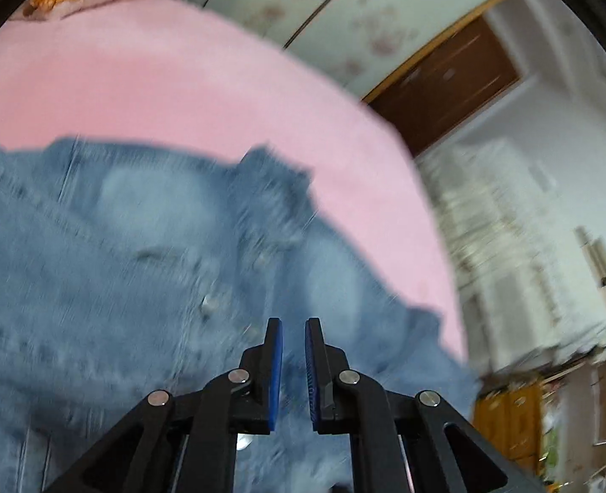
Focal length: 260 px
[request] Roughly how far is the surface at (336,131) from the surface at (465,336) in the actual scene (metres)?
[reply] 1.027
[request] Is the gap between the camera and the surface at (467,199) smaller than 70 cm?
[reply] no
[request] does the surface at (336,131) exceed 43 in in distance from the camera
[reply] no
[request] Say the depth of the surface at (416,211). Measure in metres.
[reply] 0.822
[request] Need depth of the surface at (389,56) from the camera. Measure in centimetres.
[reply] 142.0
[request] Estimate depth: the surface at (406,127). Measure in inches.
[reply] 96.8
